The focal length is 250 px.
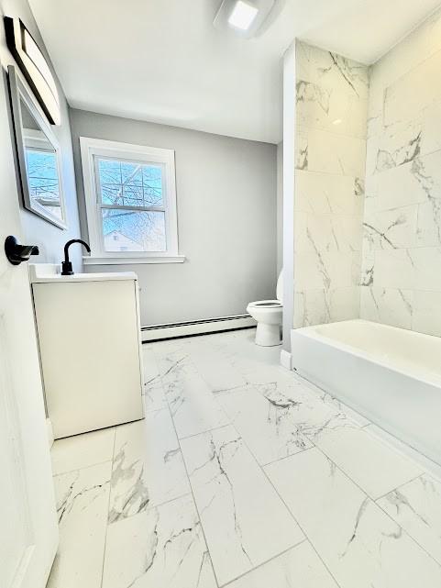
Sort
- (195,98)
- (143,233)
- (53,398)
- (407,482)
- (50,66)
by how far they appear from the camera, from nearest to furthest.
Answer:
(407,482) < (53,398) < (50,66) < (195,98) < (143,233)

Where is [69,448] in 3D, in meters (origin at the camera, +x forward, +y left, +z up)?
(1.19, 0.73, -0.74)

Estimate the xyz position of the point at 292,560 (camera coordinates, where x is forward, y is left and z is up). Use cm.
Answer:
(71, -21, -76)

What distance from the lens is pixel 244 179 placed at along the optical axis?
2930mm

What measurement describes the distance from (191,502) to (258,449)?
0.37m

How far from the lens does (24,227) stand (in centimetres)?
111

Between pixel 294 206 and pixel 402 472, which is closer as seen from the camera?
pixel 402 472

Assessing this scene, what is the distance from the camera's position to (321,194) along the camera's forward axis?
6.07 ft

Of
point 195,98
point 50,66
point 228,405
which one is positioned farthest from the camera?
point 195,98

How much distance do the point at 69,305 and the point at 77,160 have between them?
184cm

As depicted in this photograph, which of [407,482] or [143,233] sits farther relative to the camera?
[143,233]

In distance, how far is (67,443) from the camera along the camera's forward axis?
1.22 meters

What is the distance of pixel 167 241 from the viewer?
2.71 meters

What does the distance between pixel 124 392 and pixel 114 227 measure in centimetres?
179

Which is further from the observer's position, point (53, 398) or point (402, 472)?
point (53, 398)

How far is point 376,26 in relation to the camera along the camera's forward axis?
5.14ft

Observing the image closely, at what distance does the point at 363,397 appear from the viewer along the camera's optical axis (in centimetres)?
133

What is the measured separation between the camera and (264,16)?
4.66 feet

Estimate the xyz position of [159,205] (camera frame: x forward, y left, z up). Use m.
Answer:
(2.66, 0.66, 0.96)

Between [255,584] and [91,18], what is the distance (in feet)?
8.92

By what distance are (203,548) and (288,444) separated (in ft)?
1.81

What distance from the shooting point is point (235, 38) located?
63.8 inches

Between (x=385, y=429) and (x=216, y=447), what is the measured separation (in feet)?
2.76
